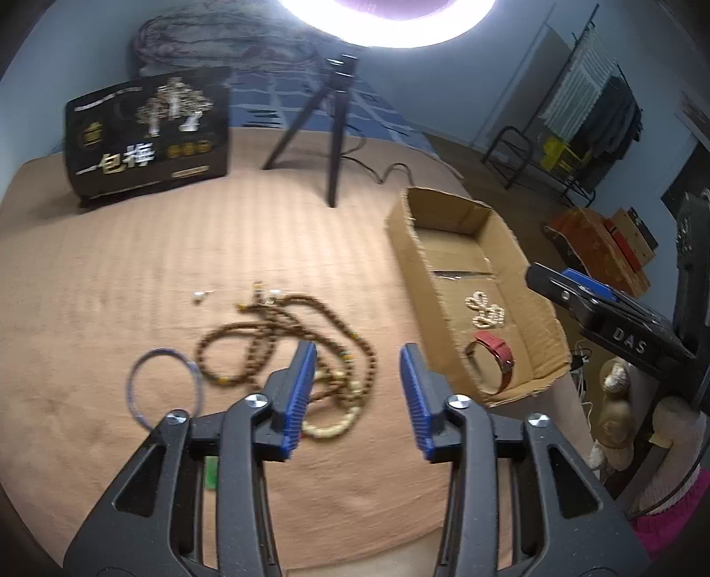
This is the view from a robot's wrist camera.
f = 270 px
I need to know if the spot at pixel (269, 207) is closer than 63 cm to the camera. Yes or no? Yes.
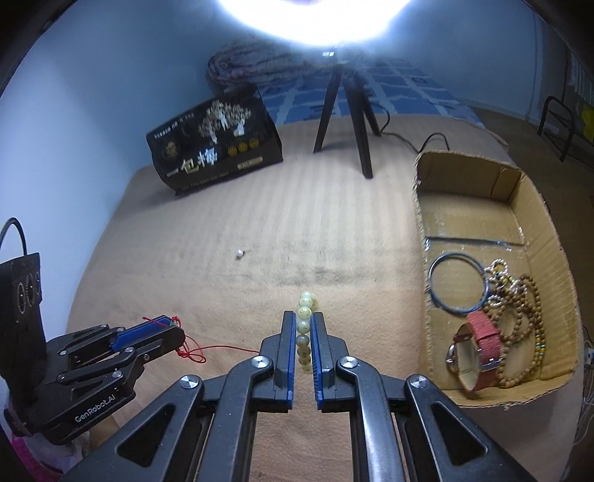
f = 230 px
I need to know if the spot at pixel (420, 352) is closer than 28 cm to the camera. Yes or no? Yes.
